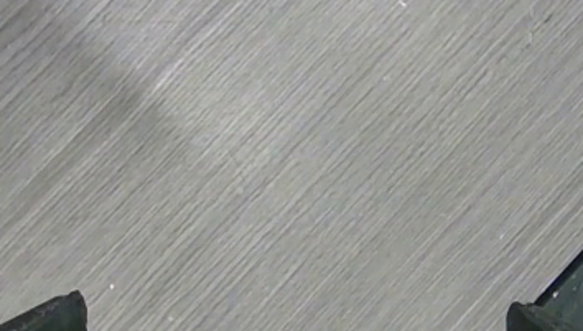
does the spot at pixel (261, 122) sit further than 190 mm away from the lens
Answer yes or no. Yes
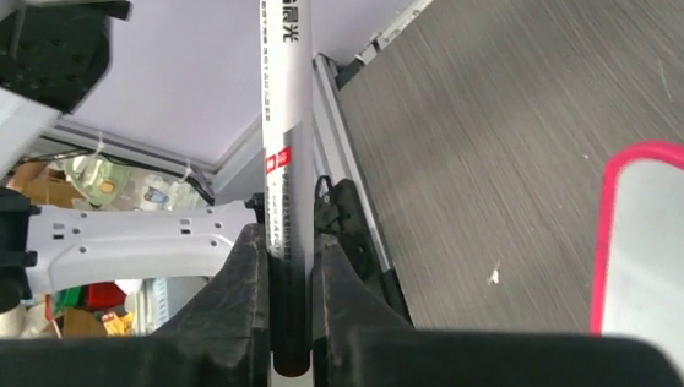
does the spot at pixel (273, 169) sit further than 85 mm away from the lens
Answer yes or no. Yes
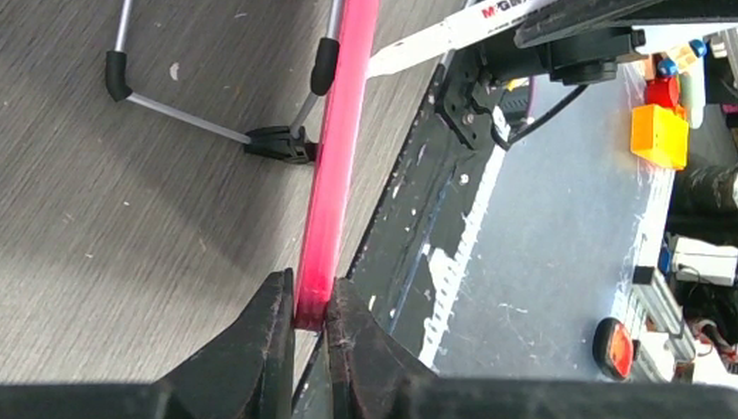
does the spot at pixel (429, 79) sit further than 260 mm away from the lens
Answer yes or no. Yes
